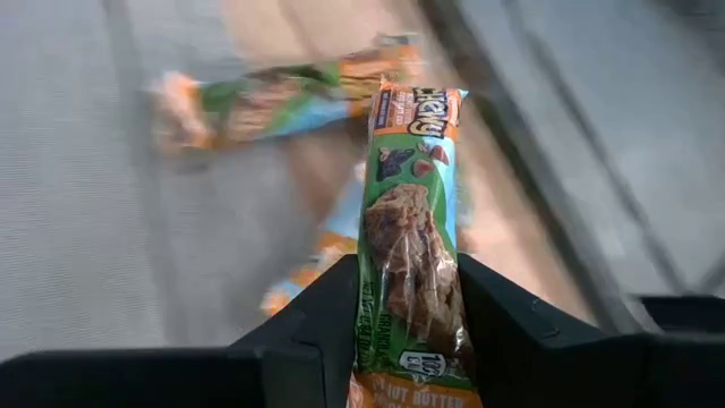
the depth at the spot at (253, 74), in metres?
0.192m.
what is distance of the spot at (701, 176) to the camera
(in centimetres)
168.7cm.
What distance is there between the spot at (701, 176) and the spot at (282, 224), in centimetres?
217.8cm.
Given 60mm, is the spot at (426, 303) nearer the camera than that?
No.
